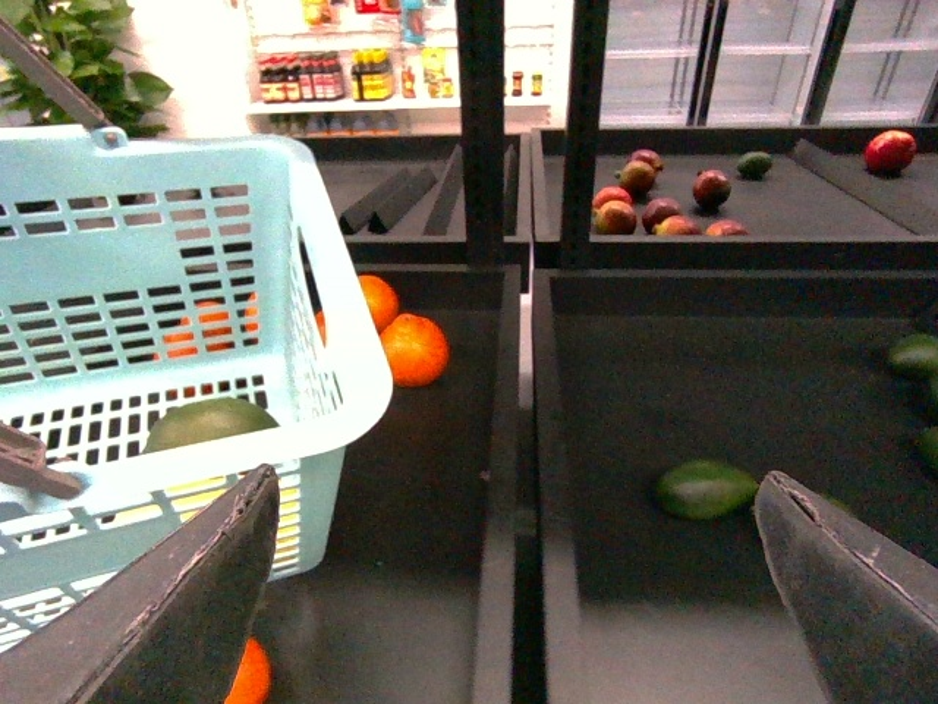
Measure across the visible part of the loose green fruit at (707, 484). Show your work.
Physical span ≈ 5.9 cm
Edges: (707, 459), (707, 519)
Apparent span = 519 − 459 = 60 px
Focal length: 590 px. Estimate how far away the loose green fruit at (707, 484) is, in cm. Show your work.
Depth = focal length × physical span ÷ apparent span = 590 × 5.9 ÷ 60 = 58.0 cm
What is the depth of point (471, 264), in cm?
75.6
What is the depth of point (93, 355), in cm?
45.8
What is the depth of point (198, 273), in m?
0.452
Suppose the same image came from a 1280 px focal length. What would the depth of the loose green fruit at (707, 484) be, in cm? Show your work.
Depth = focal length × physical span ÷ apparent span = 1280 × 5.9 ÷ 60 = 125.9 cm
